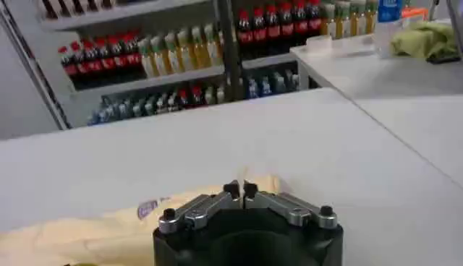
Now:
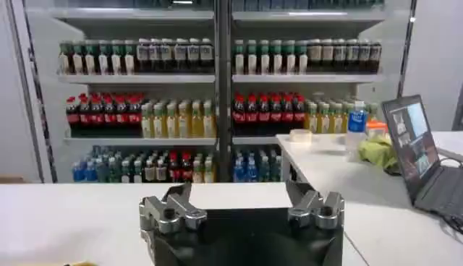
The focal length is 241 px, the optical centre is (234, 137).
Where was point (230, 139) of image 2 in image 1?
[239, 66]
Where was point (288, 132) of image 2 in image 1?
[303, 43]
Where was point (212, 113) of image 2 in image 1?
[215, 38]
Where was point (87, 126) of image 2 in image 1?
[88, 76]
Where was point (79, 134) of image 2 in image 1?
[83, 86]
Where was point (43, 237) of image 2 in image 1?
[53, 180]
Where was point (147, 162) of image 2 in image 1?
[158, 104]
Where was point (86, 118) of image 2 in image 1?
[84, 67]
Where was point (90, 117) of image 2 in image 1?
[87, 66]
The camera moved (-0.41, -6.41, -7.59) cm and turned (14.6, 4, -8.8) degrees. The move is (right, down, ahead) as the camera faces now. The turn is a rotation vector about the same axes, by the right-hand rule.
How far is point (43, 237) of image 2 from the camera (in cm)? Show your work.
Same point in image 1: (53, 180)
Lens distortion: small
With the camera's turn undone = (53, 180) rotated by (-14.6, -4, 8.8) degrees = (1, 218)
Parallax in x = 1 − 43 = -42 px
Pixels from centre = 1 − 234 = -233 px
Depth = (focal length × move right − pixels from centre × move ahead) ÷ parallax = (241 × (-0.41) − (-233) × (-7.59)) ÷ (-42) = (-98.81 − 1768.47) ÷ (-42) = -1867.28 ÷ (-42) = 44.5 cm
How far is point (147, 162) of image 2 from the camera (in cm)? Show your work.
Same point in image 1: (158, 104)
Lens distortion: small
With the camera's turn undone = (158, 104) rotated by (-14.6, -4, 8.8) degrees = (141, 153)
Parallax in y = 153 − 162 = -9 px, too small to triangulate
Estimated depth ≈ 143.1 cm
